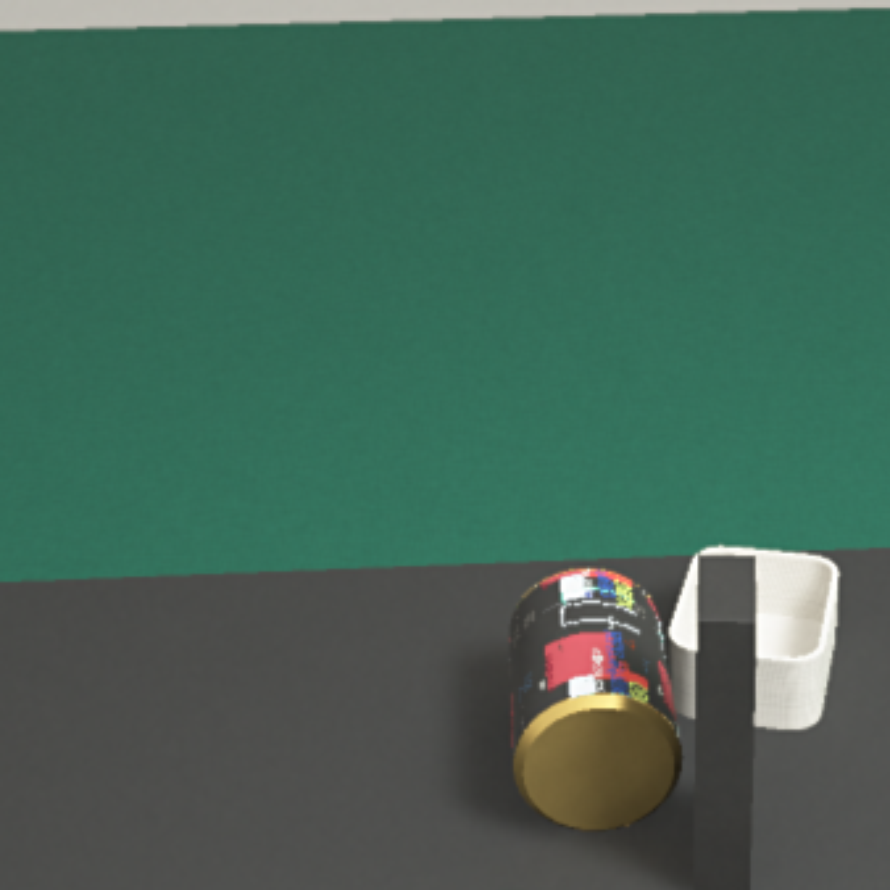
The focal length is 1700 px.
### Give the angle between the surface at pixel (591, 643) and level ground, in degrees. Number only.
0

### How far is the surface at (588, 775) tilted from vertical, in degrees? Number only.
0

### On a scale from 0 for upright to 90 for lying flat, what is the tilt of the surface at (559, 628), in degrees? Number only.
68

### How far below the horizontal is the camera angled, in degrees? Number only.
27

